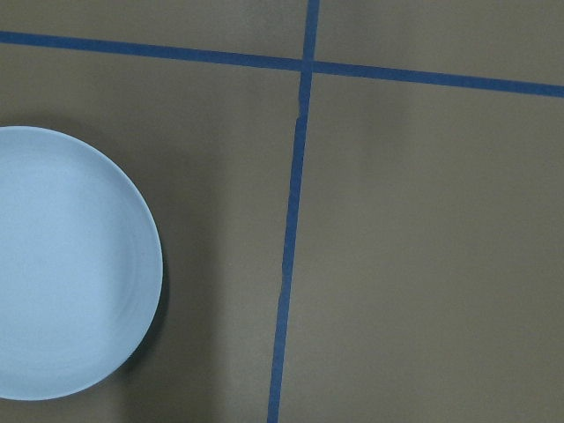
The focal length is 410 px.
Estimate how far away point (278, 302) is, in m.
0.37
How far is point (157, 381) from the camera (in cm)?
37.4
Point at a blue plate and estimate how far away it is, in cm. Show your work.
Location: (81, 256)
Edge pixels: (81, 142), (81, 389)
Size in pixels = 389 - 142 = 247 px
Real size ≈ 21.1 cm
Depth = focal length × real size / size in pixels = 410 × 21.1 / 247 = 35.0 cm
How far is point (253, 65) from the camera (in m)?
0.36
